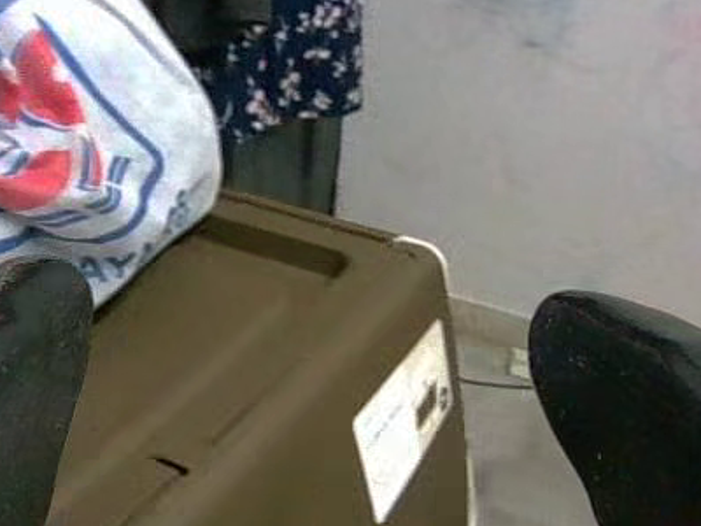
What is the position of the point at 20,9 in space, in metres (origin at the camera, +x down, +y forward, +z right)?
(-0.089, 0.240, -0.116)

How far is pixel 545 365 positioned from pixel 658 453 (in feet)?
0.090

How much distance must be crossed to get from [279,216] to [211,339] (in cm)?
10.6

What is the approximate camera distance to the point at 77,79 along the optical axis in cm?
28.5

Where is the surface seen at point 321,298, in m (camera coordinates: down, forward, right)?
(0.017, 0.331, -0.014)

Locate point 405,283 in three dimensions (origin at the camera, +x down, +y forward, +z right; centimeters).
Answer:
(1.0, 34.3, 2.5)

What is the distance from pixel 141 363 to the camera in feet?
0.954

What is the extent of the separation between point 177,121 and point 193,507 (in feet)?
0.617

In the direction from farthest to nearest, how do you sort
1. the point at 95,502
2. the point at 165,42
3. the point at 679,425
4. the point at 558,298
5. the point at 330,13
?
the point at 330,13 → the point at 165,42 → the point at 95,502 → the point at 558,298 → the point at 679,425

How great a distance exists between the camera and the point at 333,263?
36.3 centimetres

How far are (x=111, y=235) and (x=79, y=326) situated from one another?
194 mm

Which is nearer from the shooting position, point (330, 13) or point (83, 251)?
point (83, 251)

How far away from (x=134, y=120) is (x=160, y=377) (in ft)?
0.378

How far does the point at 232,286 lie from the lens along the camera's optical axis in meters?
0.351

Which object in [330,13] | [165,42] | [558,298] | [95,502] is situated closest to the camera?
[558,298]

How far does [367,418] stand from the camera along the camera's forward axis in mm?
301

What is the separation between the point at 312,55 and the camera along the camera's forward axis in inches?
43.65

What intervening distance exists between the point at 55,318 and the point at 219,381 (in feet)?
0.661

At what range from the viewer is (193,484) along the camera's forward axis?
0.228 metres

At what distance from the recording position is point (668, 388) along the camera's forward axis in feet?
0.246

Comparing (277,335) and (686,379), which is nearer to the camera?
(686,379)

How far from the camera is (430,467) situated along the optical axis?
358 millimetres

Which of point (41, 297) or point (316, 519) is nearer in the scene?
point (41, 297)
